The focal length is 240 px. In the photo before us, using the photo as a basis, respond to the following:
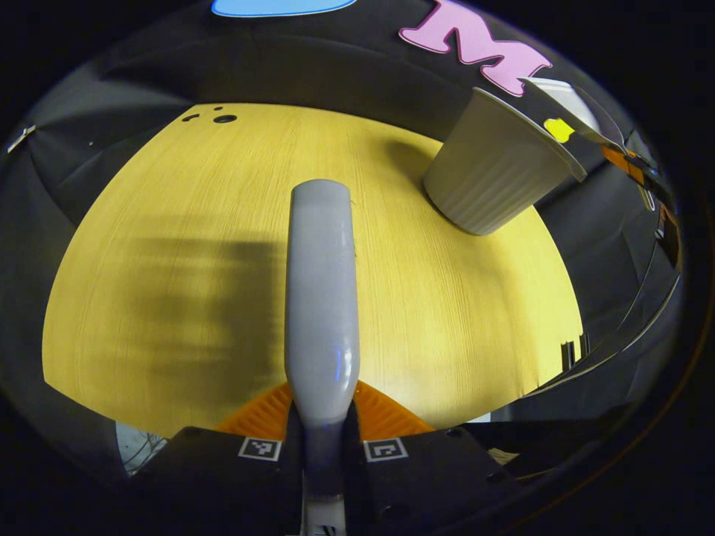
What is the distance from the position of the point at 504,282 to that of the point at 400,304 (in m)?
0.24

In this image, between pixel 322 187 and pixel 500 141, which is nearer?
pixel 322 187

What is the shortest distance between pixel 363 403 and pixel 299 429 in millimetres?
37

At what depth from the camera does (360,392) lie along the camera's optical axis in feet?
0.38

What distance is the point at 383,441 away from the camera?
6.7 centimetres

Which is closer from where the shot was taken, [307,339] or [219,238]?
[307,339]

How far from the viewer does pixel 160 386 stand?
0.464 feet

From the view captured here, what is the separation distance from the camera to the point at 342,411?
0.308ft

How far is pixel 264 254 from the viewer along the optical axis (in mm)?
253

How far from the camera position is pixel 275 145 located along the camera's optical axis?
14.43 inches

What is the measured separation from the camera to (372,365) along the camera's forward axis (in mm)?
234

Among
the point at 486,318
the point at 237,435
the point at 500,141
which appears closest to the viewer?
the point at 237,435

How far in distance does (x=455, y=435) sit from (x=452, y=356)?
0.744 feet

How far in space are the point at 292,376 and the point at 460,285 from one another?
30.2 centimetres

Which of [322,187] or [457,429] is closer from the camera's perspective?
[457,429]

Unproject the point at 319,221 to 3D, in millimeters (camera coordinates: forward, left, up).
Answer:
(127, 21, 29)

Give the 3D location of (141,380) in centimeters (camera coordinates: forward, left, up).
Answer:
(13.5, 20.6, -12.7)

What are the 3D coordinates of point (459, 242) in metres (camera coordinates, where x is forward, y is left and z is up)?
(0.384, -0.178, 0.050)

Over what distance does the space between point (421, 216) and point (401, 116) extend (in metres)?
0.42

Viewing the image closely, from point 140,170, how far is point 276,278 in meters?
0.35

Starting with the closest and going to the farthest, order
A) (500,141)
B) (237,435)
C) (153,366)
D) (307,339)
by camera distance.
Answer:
(237,435)
(307,339)
(153,366)
(500,141)

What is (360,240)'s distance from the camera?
310 millimetres

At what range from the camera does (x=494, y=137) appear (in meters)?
0.24
